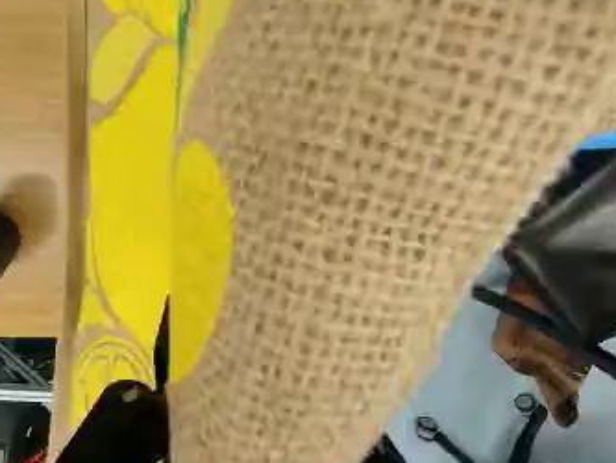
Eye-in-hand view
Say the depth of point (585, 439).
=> 194.8 centimeters
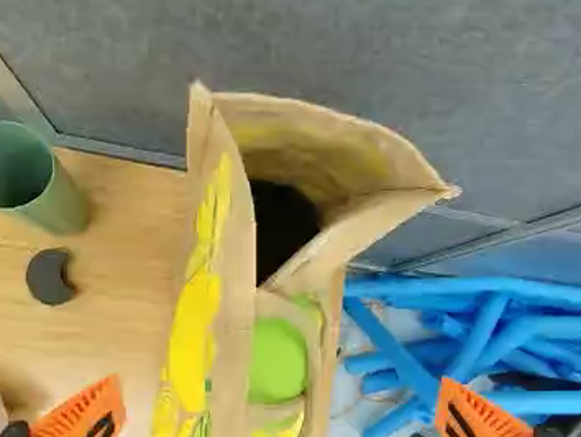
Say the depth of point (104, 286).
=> 52.9 centimeters
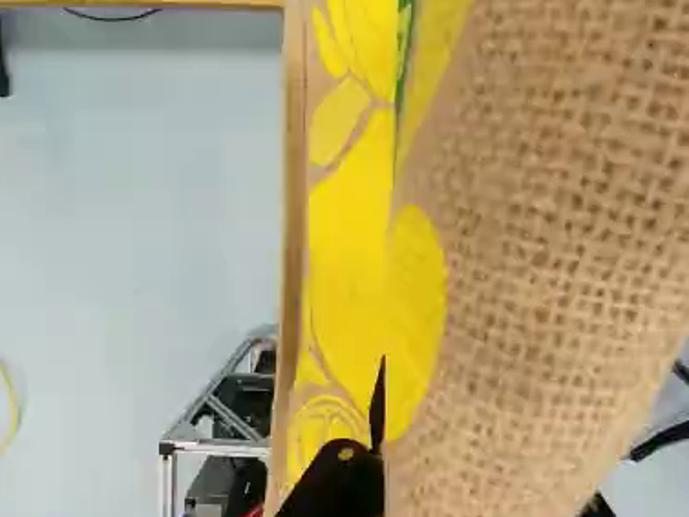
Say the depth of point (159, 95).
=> 121.8 centimeters
